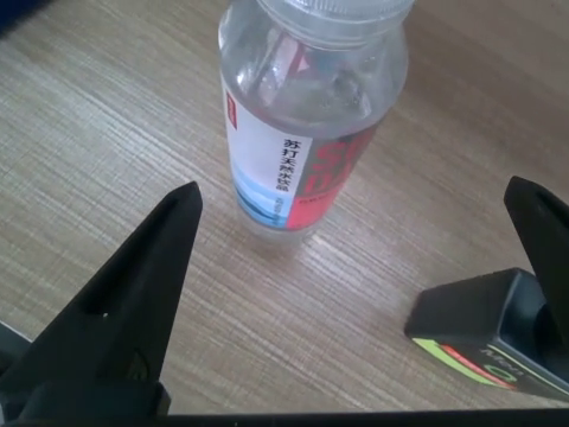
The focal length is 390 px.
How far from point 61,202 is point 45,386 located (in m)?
0.214

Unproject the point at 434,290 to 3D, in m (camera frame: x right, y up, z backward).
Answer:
(0.095, -0.048, -0.236)

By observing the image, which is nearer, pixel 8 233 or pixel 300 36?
pixel 300 36

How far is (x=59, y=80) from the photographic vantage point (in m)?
0.275

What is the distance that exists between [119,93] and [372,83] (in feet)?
0.708

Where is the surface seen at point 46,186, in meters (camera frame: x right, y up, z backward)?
(-0.147, 0.017, -0.255)

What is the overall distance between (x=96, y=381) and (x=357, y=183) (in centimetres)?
23.1

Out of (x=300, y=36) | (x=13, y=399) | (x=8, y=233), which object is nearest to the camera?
(x=13, y=399)

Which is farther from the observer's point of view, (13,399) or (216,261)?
(216,261)

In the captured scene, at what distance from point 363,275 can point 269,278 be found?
0.063 metres

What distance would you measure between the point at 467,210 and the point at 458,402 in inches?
5.26

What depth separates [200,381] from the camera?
233 millimetres

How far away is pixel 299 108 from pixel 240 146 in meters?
0.033

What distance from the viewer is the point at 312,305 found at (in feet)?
0.819

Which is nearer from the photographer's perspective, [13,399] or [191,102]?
[13,399]

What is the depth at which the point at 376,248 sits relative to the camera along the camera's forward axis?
0.264 metres

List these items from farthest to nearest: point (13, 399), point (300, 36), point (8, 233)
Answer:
point (8, 233) → point (300, 36) → point (13, 399)

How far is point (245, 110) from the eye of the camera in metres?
0.120

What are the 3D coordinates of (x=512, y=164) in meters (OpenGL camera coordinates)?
(0.185, 0.040, -0.295)

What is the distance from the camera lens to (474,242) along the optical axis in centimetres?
27.3

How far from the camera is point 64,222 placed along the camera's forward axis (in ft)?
0.820

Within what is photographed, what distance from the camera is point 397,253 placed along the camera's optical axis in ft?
0.869

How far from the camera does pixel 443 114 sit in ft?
0.986
